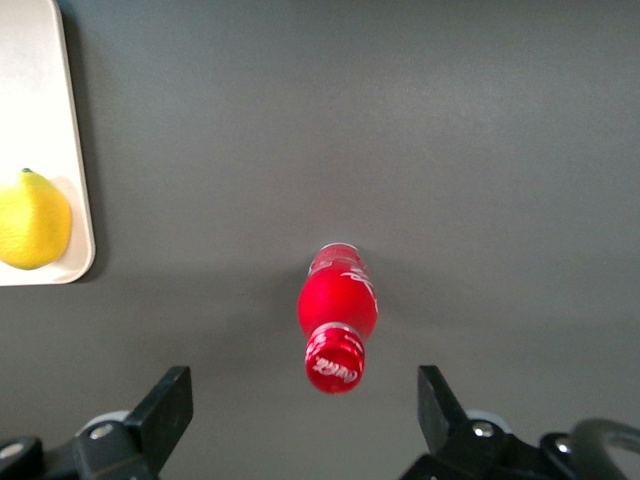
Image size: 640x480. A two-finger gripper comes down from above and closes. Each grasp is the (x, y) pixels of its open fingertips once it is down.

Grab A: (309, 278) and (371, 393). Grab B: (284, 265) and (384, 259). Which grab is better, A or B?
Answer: A

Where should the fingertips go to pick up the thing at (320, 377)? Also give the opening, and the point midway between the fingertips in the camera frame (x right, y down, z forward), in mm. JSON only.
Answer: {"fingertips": [[286, 323], [384, 322]], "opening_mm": 49, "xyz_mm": [5, 42, 193]}

